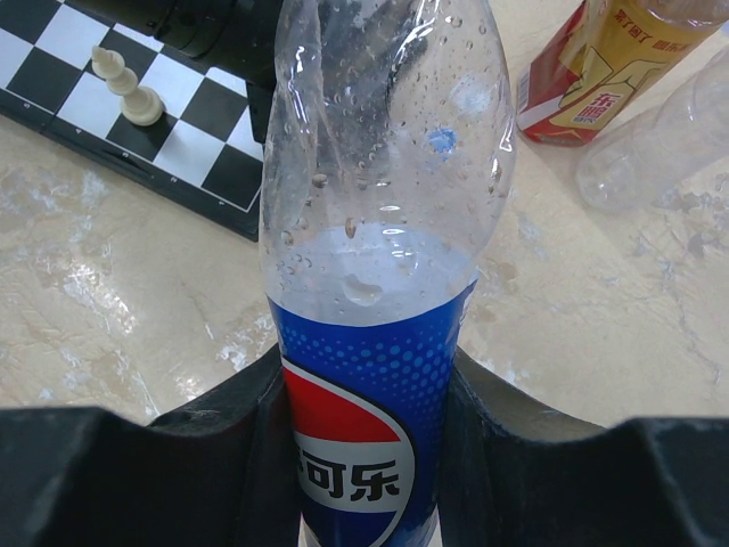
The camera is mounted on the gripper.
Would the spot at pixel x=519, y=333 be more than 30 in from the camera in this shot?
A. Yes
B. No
B
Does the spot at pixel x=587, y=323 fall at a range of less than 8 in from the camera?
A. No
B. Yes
A
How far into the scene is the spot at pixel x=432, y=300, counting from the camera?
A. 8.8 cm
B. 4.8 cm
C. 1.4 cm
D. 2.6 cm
A
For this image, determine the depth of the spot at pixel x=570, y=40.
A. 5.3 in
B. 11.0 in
B
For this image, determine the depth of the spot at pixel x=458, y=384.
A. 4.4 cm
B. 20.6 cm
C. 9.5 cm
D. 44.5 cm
C
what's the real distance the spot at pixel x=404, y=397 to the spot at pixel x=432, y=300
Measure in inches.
0.8 in
